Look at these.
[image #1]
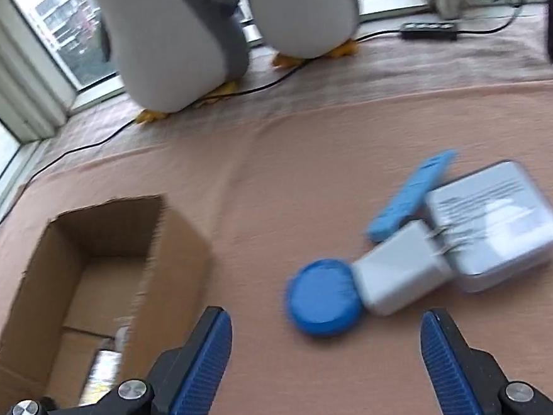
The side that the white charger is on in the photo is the right.
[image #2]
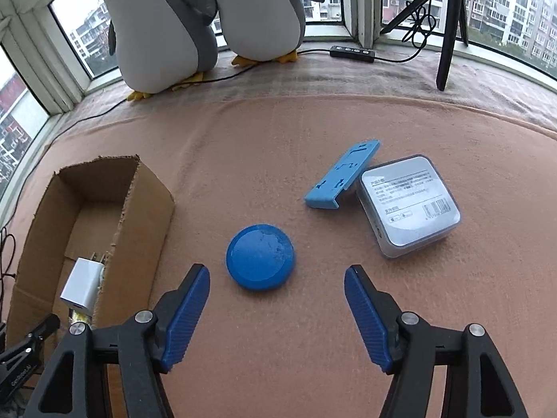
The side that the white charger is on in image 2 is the left.
